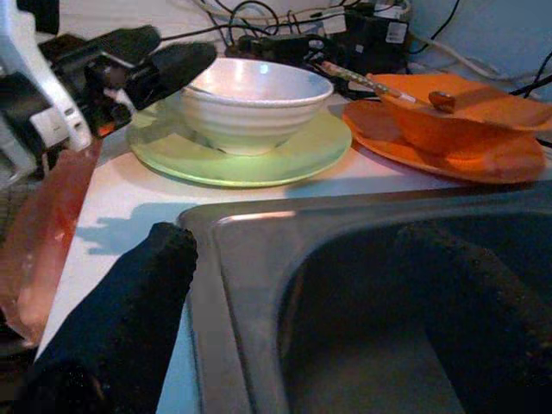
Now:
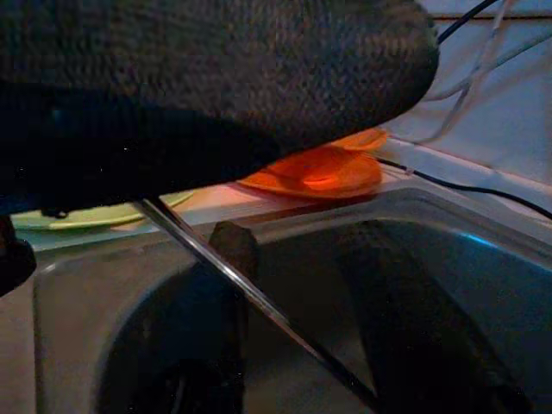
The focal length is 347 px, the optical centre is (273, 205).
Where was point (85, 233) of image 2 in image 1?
[240, 191]
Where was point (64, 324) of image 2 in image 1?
[237, 277]
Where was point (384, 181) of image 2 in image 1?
[547, 168]
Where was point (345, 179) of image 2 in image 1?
[498, 162]
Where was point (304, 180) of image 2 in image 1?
[447, 158]
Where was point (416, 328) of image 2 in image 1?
on the gripper
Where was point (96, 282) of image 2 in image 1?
[257, 241]
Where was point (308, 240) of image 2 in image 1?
[453, 225]
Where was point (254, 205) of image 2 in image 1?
[394, 180]
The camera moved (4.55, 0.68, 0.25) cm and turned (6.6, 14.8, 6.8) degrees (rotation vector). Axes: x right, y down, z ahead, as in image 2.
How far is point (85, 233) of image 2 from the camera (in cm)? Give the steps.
Match in image 1: (240, 191)
Lens distortion: small
Corrected for the turn = (240, 191) rotated by (-6.6, -14.8, -6.8) degrees = (146, 241)
Shift in x = 146 - 85 = 61 px
Pixels from centre = 146 - 273 = -127 px
Depth = (focal length * move right - pixels from centre * move ahead) / shift = (347 * 4.55 - (-127) * 0.25) / 61 = (1578.85 - (-31.75)) / 61 = 1610.6 / 61 = 26.4 cm
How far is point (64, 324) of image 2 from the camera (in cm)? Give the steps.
Match in image 1: (237, 277)
Lens distortion: small
Corrected for the turn = (237, 277) rotated by (-6.6, -14.8, -6.8) degrees = (151, 336)
Shift in x = 151 - 64 = 87 px
Pixels from centre = 151 - 273 = -122 px
Depth = (focal length * move right - pixels from centre * move ahead) / shift = (347 * 4.55 - (-122) * 0.25) / 87 = (1578.85 - (-30.5)) / 87 = 1609.35 / 87 = 18.5 cm
